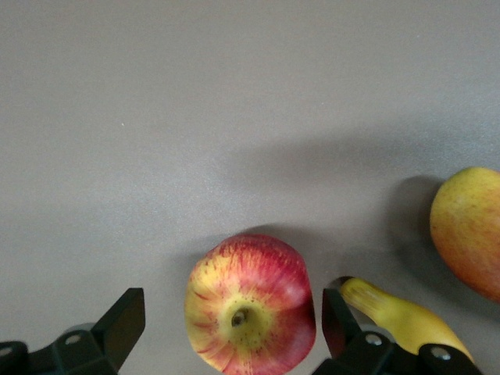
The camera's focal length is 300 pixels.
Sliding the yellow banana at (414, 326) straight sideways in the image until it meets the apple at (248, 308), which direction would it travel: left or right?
left

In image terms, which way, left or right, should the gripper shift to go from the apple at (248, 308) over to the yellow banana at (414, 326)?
right

